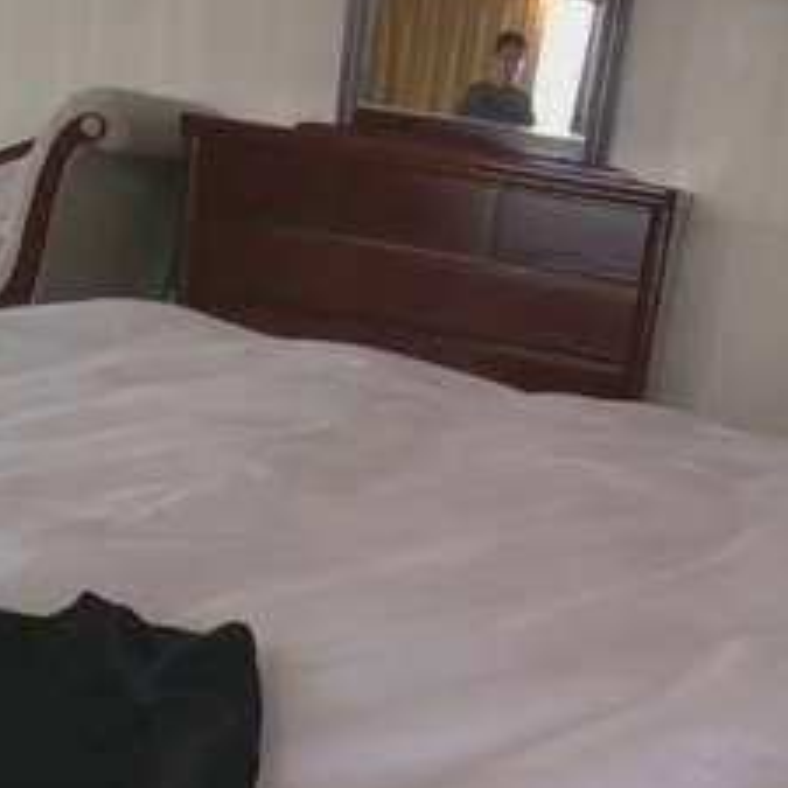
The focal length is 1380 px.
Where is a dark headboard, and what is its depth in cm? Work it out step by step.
Location: (485, 260)
Endpoints: (189, 208), (660, 297)
Span in the image = √((660 − 189)² + (297 − 208)²) = 479 px
Actual span ≈ 112.6 cm
Distance = focal length × actual span ÷ span in the image = 1380 × 112.6 ÷ 479 = 324.4 cm
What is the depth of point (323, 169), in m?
3.144
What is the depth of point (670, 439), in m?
1.439
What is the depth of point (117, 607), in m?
0.685
